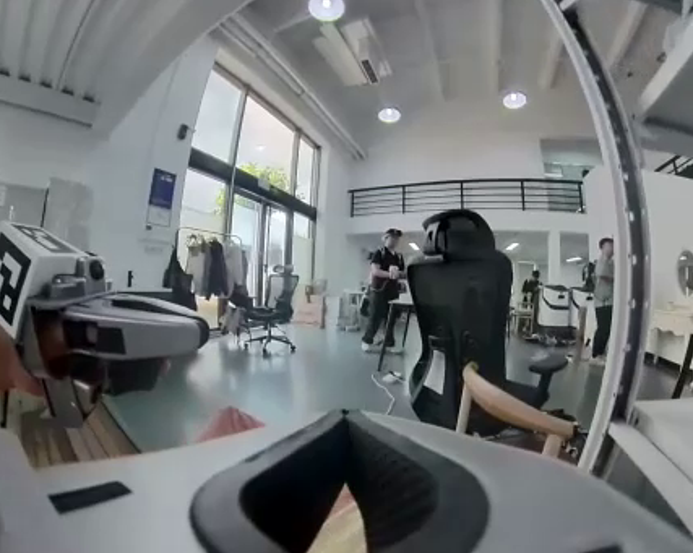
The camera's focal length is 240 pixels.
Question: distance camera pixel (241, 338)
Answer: 136.1 inches

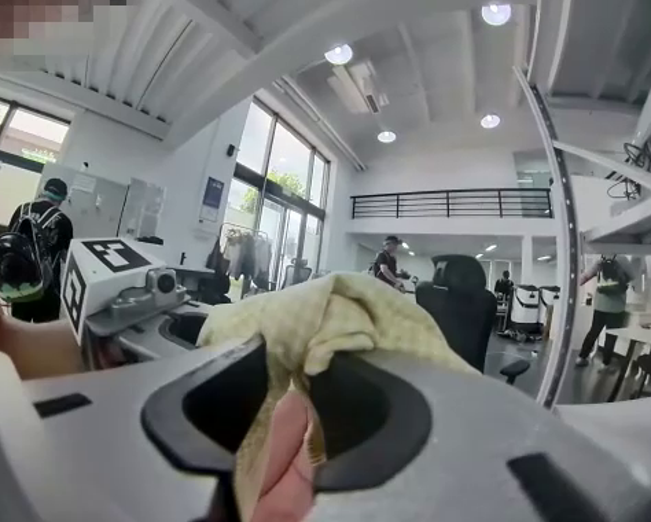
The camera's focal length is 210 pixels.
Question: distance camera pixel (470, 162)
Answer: 205.0 inches

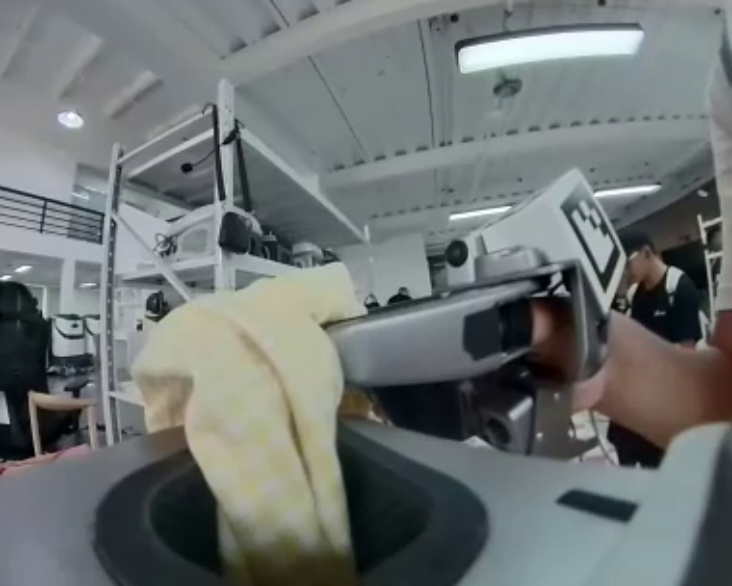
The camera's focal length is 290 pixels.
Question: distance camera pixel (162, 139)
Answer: 29.2 inches

